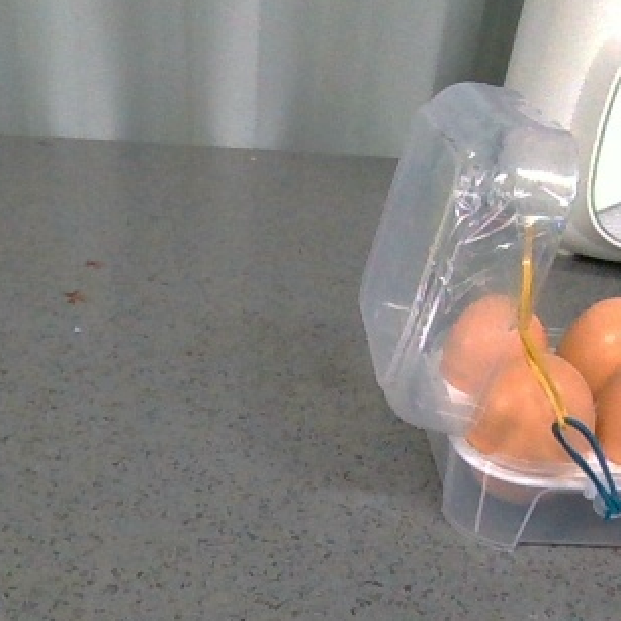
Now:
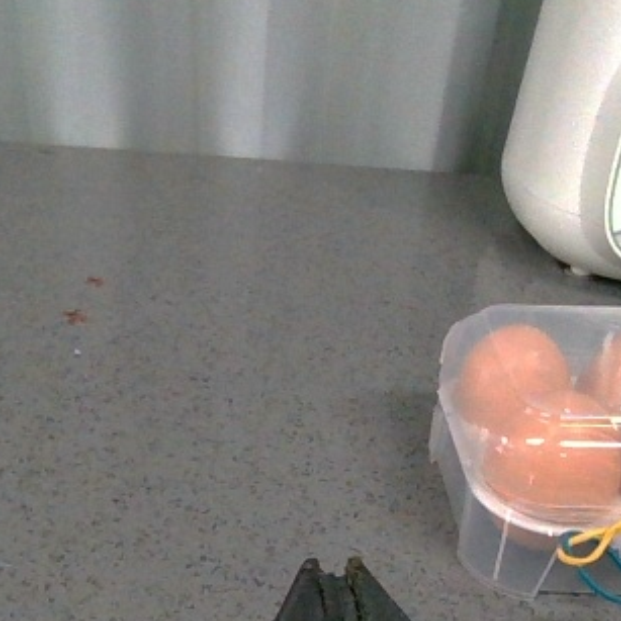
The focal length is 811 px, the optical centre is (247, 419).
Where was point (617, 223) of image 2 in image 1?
[599, 203]
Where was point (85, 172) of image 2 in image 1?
[83, 163]
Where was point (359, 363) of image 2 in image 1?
[349, 338]
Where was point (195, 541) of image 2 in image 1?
[191, 499]
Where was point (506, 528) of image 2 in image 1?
[486, 482]
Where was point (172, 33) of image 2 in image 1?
[167, 25]
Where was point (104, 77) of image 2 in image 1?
[100, 70]
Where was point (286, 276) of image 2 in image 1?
[279, 258]
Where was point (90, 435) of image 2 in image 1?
[90, 406]
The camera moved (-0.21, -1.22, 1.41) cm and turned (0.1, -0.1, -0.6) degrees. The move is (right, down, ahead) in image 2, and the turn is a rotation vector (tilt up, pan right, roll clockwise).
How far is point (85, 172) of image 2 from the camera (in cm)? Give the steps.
Match in image 1: (83, 163)
Lens distortion: small
Corrected for the turn = (83, 163) rotated by (-0.1, 0.1, 0.6) degrees = (87, 163)
Shift in y = 163 - 172 = -9 px, too small to triangulate
Depth ≈ 65.6 cm
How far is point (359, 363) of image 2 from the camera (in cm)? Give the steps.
Match in image 1: (349, 338)
Lens distortion: small
Corrected for the turn = (349, 338) rotated by (-0.1, 0.1, 0.6) degrees = (351, 340)
Shift in y = 340 - 363 = -23 px
Pixels from centre = 340 - 419 = -79 px
Depth = (focal length × move down - pixels from centre × move ahead) / shift = (811 × (-1.22) - (-79) × 1.41) / (-23) = (-989.42 - (-111.39)) / (-23) = -878.03 / (-23) = 38.2 cm
